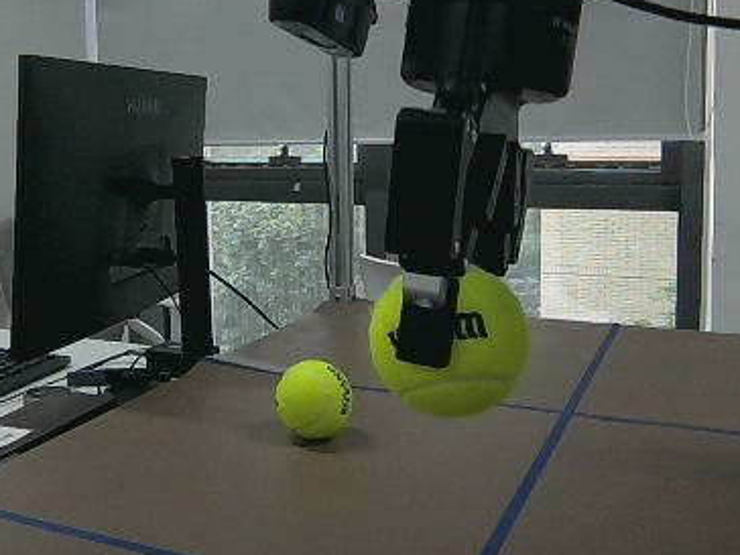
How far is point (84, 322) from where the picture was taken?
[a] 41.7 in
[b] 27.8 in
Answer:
a
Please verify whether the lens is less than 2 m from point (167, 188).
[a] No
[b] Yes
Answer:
b
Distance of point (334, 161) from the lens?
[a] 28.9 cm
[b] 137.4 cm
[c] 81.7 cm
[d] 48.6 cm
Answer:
b
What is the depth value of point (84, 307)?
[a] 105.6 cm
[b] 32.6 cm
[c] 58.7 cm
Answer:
a
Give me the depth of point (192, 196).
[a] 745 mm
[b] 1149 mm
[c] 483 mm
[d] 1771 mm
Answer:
b
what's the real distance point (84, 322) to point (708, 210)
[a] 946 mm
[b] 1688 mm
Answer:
b
